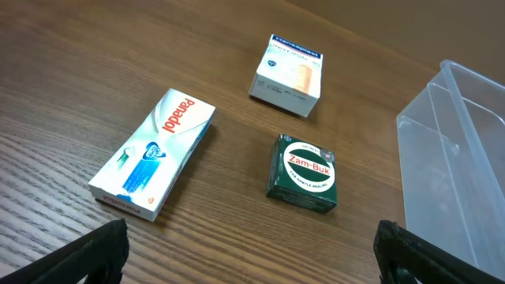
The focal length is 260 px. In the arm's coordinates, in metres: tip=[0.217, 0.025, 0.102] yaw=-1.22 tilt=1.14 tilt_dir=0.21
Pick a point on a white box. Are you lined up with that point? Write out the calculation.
White box: pixel (132, 184)
Going straight down, the gripper lands: below the image
Gap right in the image ≈ -0.063 m
Gap up in the image ≈ 0.056 m
Image right, in the arm's axes = (cos(yaw), sin(yaw)) = (cos(-1.22), sin(-1.22)) = (0.344, -0.939)
Image up, in the arm's axes = (-sin(yaw), cos(yaw)) = (0.939, 0.344)
Move = gap right × image right + gap up × image up = -0.063 × (0.344, -0.939) + 0.056 × (0.939, 0.344) = (0.031, 0.078) m
New position = tip + move = (0.217, 0.025) + (0.031, 0.078) = (0.248, 0.103) m
Distance to move = √(0.031² + 0.078²) = 0.084 m
Lined up (within 0.02 m)? 0.084 ≥ 0.02, so no
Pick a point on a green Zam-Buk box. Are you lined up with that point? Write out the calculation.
Green Zam-Buk box: pixel (302, 182)
Going straight down, the gripper lands: below the image
Gap right in the image ≈ 0.075 m
Gap up in the image ≈ 0.083 m
Image right, in the arm's axes = (cos(yaw), sin(yaw)) = (cos(-1.22), sin(-1.22)) = (0.344, -0.939)
Image up, in the arm's axes = (-sin(yaw), cos(yaw)) = (0.939, 0.344)
Move = gap right × image right + gap up × image up = 0.075 × (0.344, -0.939) + 0.083 × (0.939, 0.344) = (0.104, -0.042) m
New position = tip + move = (0.217, 0.025) + (0.104, -0.042) = (0.321, -0.017) m
Distance to move = √(0.104² + (-0.042)²) = 0.112 m
Lined up (within 0.02 m)? 0.112 ≥ 0.02, so no
